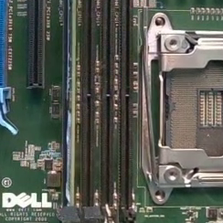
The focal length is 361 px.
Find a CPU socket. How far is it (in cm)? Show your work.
Position in the image: (209, 107)
Endpoints: (214, 31), (216, 187)
Size in pixels = sqrt((216 - 214)^2 + (187 - 31)^2) = 156 px
Real size ≈ 8.4 cm
Distance = focal length * real size / size in pixels = 361 * 8.4 / 156 = 19.4 cm
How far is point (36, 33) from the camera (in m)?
0.192
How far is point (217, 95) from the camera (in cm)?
19.6
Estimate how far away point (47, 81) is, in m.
0.196
